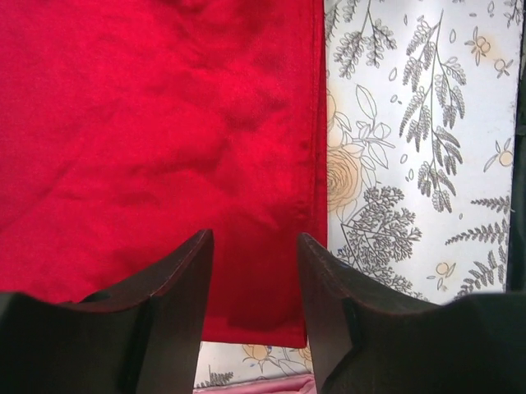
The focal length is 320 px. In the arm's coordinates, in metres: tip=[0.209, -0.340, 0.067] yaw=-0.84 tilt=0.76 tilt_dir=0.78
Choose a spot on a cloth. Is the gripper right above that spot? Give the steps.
Cloth: at (161, 121)
Where the gripper would land: (258, 222)
Error right in the picture ~ -0.056 m
Error up in the picture ~ 0.059 m
Picture right, in the arm's axes = (cos(yaw), sin(yaw)) = (cos(-0.84), sin(-0.84)) = (0.667, -0.745)
Picture up, in the arm's axes = (-sin(yaw), cos(yaw)) = (0.745, 0.667)
Move = error right * picture right + error up * picture up = -0.056 * (0.667, -0.745) + 0.059 * (0.745, 0.667) = (0.007, 0.081) m
Target = tip + move = (0.209, -0.340) + (0.007, 0.081) = (0.216, -0.259) m
Distance to move = sqrt(0.007**2 + 0.081**2) = 0.081 m
Lined up (within 0.02 m)? 0.081 >= 0.02, so no
